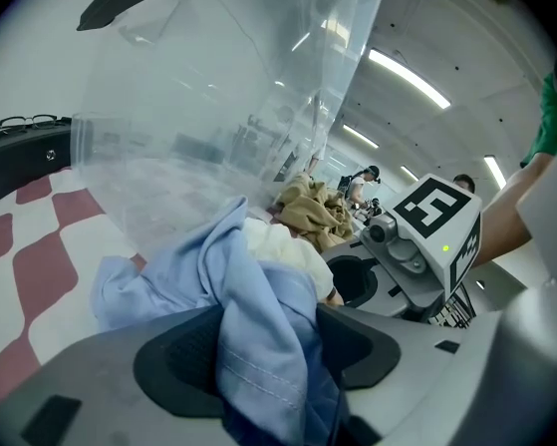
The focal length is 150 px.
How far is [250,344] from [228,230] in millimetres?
70

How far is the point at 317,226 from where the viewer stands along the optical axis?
426 millimetres

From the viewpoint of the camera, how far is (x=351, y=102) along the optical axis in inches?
147.21

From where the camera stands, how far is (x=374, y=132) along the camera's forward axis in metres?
4.191

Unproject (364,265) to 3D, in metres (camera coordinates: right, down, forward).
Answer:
(0.090, 0.044, 0.145)

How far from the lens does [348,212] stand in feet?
1.725

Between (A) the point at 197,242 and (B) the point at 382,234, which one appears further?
(B) the point at 382,234

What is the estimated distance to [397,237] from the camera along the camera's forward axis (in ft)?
0.414

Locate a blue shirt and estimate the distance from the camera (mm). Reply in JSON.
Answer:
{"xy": [253, 326], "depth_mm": 65}

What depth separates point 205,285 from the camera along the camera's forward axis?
8.4 centimetres

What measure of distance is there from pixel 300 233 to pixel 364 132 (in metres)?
5.807

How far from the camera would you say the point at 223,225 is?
0.322ft

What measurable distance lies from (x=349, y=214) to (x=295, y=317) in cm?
51.7

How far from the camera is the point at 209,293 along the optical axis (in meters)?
0.083

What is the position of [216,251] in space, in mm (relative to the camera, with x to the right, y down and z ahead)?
(-40, 19, 92)

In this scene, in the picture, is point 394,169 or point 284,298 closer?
point 284,298

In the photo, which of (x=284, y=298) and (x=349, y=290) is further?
(x=349, y=290)

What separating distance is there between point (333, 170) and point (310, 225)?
18.015 feet
